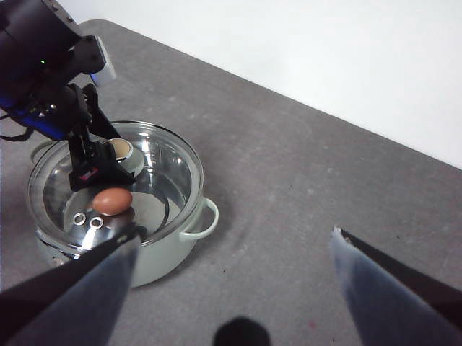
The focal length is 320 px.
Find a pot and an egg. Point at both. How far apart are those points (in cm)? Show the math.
Pot: at (169, 205), depth ≈ 56.5 cm
Egg: at (112, 201), depth ≈ 46.6 cm
Difference in the image plane ≈ 6.1 cm
Depth difference = 56.5 - 46.6 = 9.9 cm
Total distance = √(difference in the image plane² + depth difference²) = √(6.1² + 9.9²) = 11.6 cm
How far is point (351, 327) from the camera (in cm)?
51.3
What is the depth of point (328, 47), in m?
0.748
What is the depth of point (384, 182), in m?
0.727
